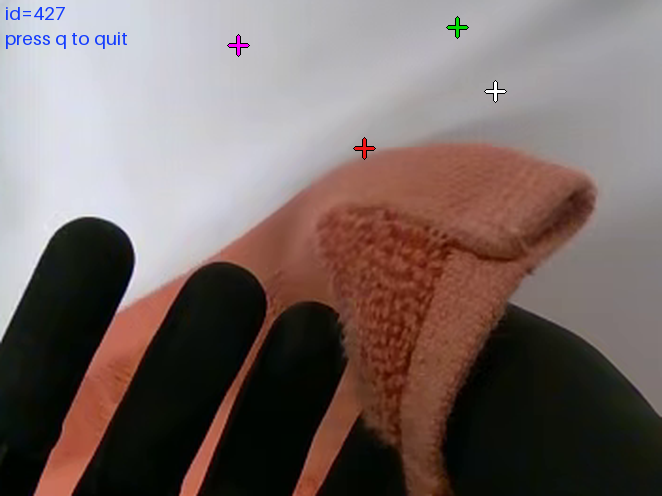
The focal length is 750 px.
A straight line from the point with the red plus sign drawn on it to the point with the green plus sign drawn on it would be 41 mm long.
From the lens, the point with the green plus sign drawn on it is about 191 mm away.
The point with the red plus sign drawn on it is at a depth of 209 mm.
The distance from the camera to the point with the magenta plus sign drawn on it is 230 mm.
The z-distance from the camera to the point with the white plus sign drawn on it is 188 mm.
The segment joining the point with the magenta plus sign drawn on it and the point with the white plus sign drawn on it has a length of 85 mm.
